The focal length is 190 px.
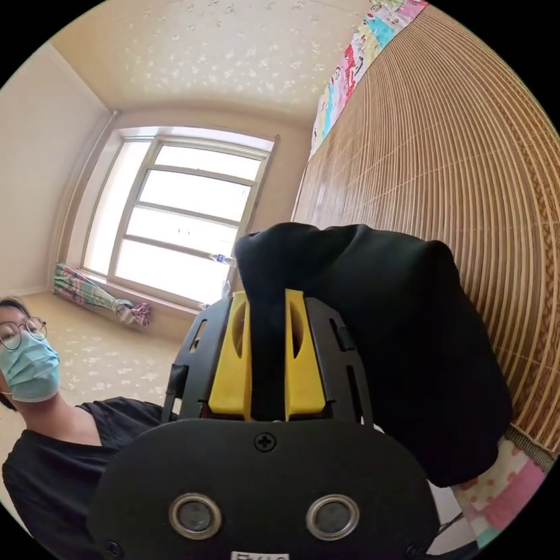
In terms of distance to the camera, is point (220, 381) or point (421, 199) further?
point (421, 199)

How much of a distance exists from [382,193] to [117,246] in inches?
100.82

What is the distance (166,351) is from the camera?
1441mm

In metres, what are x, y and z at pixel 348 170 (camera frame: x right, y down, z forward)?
(0.204, -0.324, 0.492)

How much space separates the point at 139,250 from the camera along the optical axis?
1784 mm

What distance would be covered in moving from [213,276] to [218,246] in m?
0.323

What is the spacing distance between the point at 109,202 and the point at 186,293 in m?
1.646

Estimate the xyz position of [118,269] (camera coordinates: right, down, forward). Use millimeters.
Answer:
(-1931, -172, 1741)

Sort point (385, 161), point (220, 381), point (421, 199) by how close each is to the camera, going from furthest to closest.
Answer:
1. point (385, 161)
2. point (421, 199)
3. point (220, 381)

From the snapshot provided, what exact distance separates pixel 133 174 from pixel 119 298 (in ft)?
5.087

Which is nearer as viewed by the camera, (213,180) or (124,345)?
(124,345)

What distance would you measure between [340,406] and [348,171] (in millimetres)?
600

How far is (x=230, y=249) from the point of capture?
1.876m

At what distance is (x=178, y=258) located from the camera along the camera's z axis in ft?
6.058

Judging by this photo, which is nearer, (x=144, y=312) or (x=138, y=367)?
(x=138, y=367)

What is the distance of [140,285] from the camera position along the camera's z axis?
1761 millimetres

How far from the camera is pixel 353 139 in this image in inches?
19.13

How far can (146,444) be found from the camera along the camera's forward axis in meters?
0.032

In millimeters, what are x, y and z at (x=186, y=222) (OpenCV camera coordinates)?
(-1010, -647, 1851)

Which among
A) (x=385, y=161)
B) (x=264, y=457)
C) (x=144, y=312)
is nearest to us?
(x=264, y=457)

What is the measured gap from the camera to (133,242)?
1.769 metres

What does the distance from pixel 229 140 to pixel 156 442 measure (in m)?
2.446

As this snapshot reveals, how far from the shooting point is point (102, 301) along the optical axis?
1452mm
